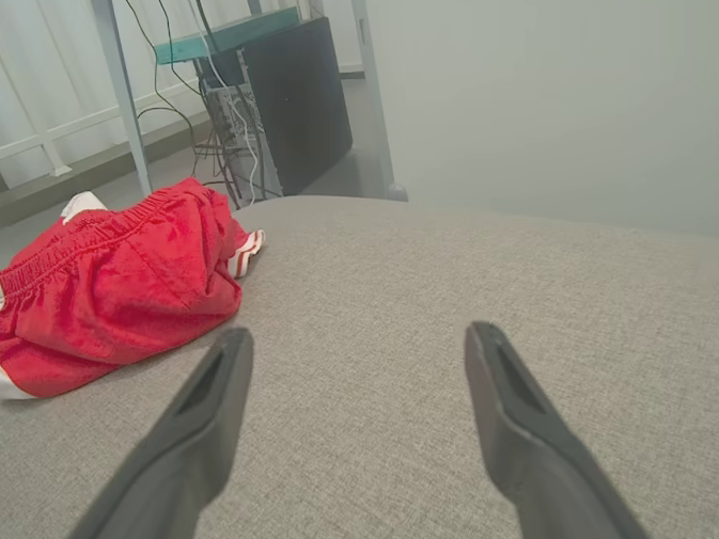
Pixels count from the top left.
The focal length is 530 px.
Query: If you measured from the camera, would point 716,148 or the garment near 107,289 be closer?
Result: garment near 107,289
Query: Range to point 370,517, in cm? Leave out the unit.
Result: 22.4
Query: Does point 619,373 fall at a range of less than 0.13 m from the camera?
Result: No.
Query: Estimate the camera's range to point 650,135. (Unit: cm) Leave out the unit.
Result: 59.5
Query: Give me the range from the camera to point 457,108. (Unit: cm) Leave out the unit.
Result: 74.1
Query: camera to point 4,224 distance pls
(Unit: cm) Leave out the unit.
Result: 195.9
